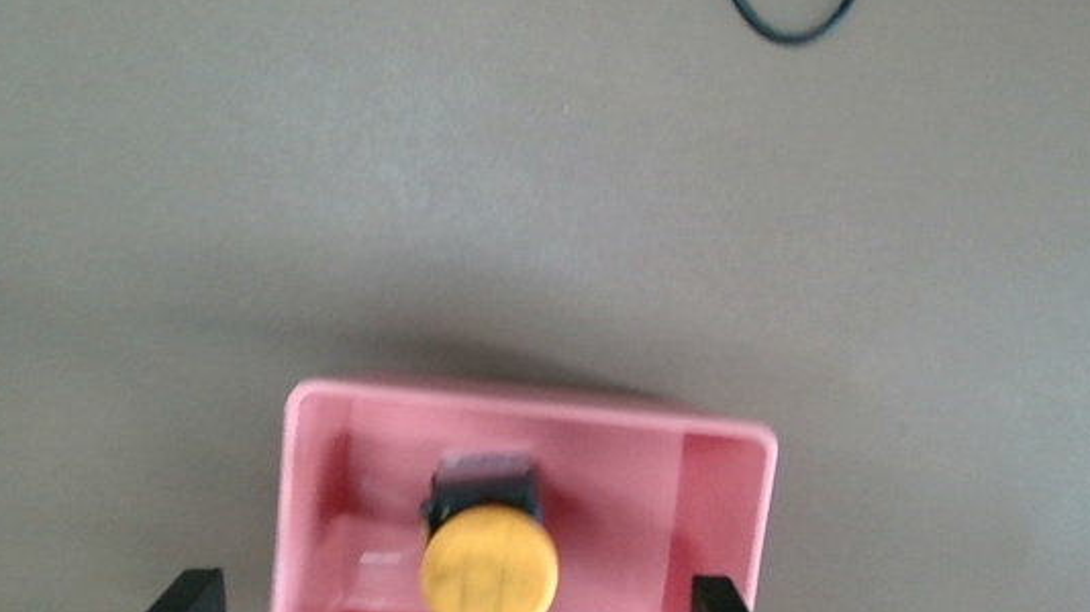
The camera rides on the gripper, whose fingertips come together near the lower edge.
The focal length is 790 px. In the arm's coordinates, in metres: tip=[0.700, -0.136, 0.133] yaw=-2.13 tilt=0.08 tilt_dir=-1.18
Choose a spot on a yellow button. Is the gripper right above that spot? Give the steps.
Yellow button: at (492, 557)
Spot straight below the gripper: (467, 506)
Error right in the image ≈ 0.007 m
Error up in the image ≈ -0.013 m
Image right, in the arm's axes = (cos(yaw), sin(yaw)) = (cos(-2.13), sin(-2.13)) = (-0.531, -0.848)
Image up, in the arm's axes = (-sin(yaw), cos(yaw)) = (0.848, -0.531)
Move = error right × image right + error up × image up = 0.007 × (-0.531, -0.848) + (-0.013) × (0.848, -0.531) = (-0.015, 0.001) m
Goal = tip + move = (0.700, -0.136) + (-0.015, 0.001) = (0.685, -0.135) m
Distance to move = √((-0.015)² + 0.001²) = 0.015 m
Lined up (within 0.02 m)? 0.015 < 0.02, so yes
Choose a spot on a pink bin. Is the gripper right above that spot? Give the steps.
Pink bin: at (656, 492)
Spot straight below the gripper: (467, 506)
Error right in the image ≈ 0.072 m
Error up in the image ≈ -0.020 m
Image right, in the arm's axes = (cos(yaw), sin(yaw)) = (cos(-2.13), sin(-2.13)) = (-0.531, -0.848)
Image up, in the arm's axes = (-sin(yaw), cos(yaw)) = (0.848, -0.531)
Move = error right × image right + error up × image up = 0.072 × (-0.531, -0.848) + (-0.020) × (0.848, -0.531) = (-0.055, -0.050) m
Goal = tip + move = (0.700, -0.136) + (-0.055, -0.050) = (0.645, -0.186) m
Distance to move = √((-0.055)² + (-0.050)²) = 0.074 m
Lined up (within 0.02 m)? 0.074 ≥ 0.02, so no
